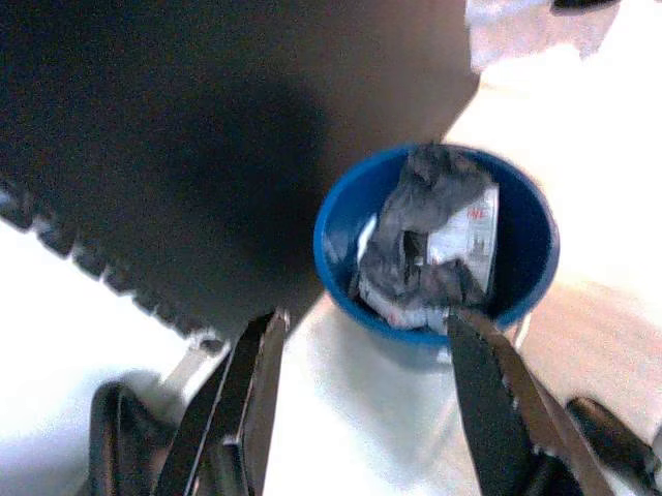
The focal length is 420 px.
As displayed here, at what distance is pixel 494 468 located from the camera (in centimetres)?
8.2

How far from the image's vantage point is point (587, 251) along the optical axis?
2.530 ft

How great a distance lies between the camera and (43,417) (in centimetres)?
55.9

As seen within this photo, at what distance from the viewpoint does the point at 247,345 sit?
0.087 metres

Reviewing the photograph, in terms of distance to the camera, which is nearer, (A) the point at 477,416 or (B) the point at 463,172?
(A) the point at 477,416

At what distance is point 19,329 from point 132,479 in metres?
0.246

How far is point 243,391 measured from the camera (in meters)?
0.076

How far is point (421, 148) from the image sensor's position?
58.3 centimetres

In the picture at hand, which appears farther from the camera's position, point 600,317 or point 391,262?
point 600,317

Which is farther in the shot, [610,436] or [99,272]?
[610,436]

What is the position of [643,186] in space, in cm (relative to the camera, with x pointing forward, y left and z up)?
(82.4, -60.0, 11.8)

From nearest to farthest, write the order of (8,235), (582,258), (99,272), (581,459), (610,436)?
(581,459) < (8,235) < (99,272) < (610,436) < (582,258)

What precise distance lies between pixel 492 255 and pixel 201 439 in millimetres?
573

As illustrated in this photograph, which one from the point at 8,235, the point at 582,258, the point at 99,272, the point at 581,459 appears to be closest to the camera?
the point at 581,459

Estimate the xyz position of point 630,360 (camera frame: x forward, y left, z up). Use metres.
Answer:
(0.670, -0.467, -0.181)

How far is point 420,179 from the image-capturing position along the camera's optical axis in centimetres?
58.6

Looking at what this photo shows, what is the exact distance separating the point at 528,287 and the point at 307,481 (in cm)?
44.9

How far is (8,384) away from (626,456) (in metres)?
0.814

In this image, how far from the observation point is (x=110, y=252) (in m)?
0.378

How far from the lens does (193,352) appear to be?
747mm

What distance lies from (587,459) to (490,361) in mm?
22

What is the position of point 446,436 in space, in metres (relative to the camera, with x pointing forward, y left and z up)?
(0.664, -0.172, -0.300)

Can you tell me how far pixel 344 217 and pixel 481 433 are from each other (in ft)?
1.758
